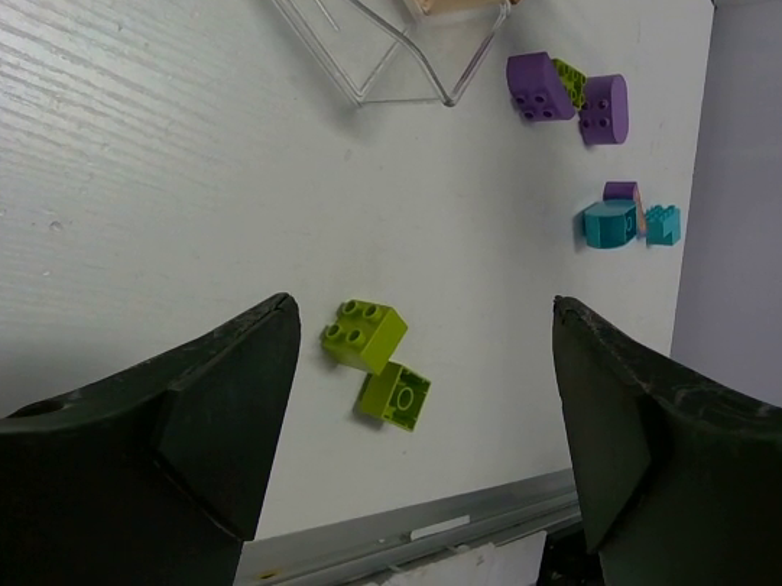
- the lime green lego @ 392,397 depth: 32.7 cm.
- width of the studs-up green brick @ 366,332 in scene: 3.6 cm.
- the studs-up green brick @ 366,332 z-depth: 29.5 cm.
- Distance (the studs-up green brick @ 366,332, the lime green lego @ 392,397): 5.4 cm.
